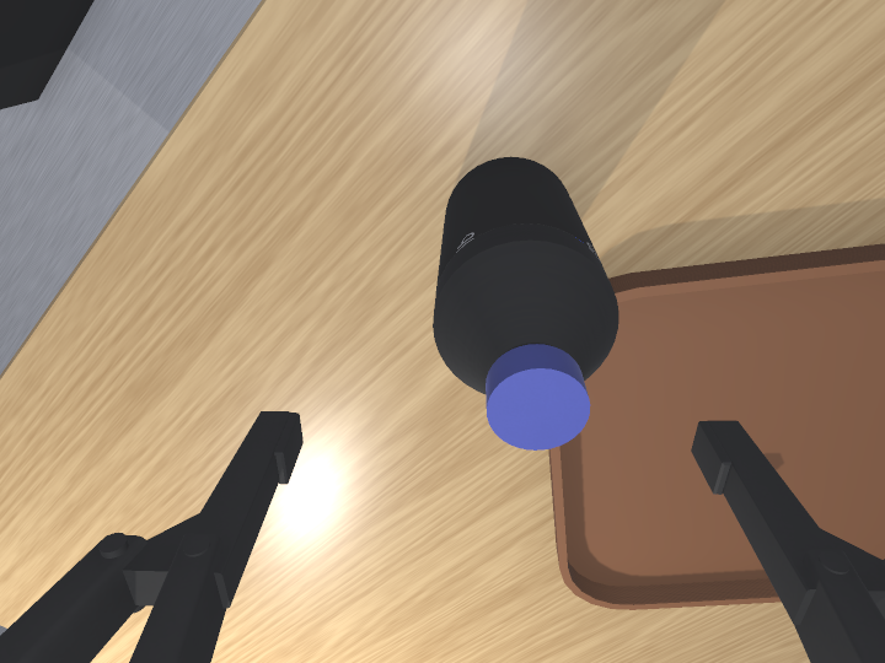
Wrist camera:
[INFO] offset from gripper axis to the bottle (cm; use signs: + is right and up): (+1.1, +1.0)
[INFO] side offset from the fingertips to the tray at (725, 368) (cm; use signs: + is right): +14.9
[INFO] the bottle approach-axis distance ahead of gripper (cm): 5.3
[INFO] the point at (397, 588) left or right of hand: left
[INFO] camera-to-tray distance (cm): 34.9
